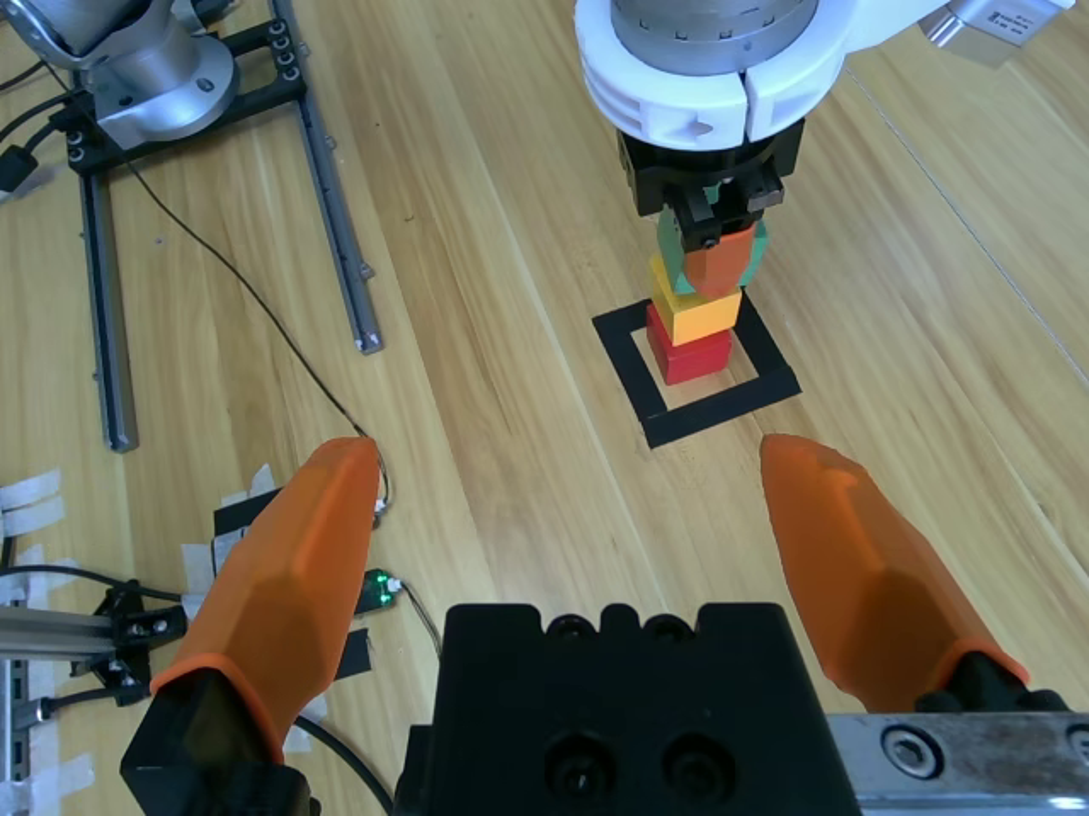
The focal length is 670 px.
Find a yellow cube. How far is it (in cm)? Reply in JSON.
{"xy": [689, 315], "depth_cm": 36.3}
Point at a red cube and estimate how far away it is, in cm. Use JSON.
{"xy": [701, 357], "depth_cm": 40.9}
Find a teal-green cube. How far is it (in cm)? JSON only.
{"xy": [761, 228], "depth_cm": 29.7}
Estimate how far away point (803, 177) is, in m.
0.473
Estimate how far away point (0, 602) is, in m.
0.434
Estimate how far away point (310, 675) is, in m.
0.104
